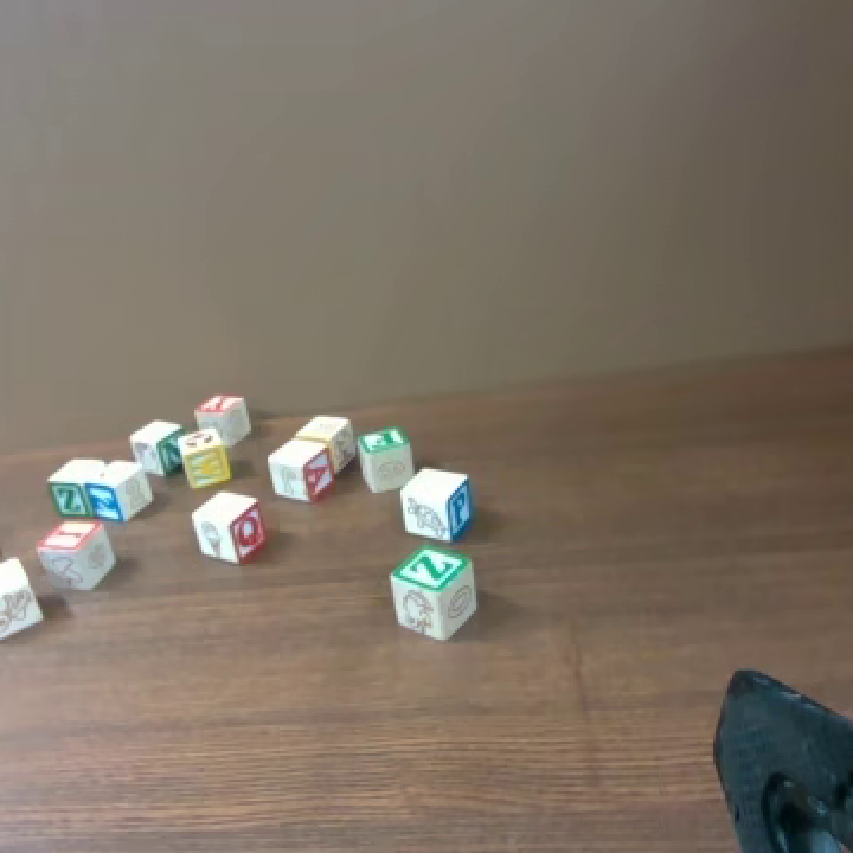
Operator: If my eyes are on the plain engraved cube at column 432, row 579 and I'm where the camera is, should I glance left or right to spot the pale cube at column 226, row 520?
[A] left
[B] right
Robot: [A]
Operator: Which side of the pale cube at column 226, row 520 do I nudge, right or left, so it ends up farther from the middle of the image?
[A] right
[B] left
Robot: [A]
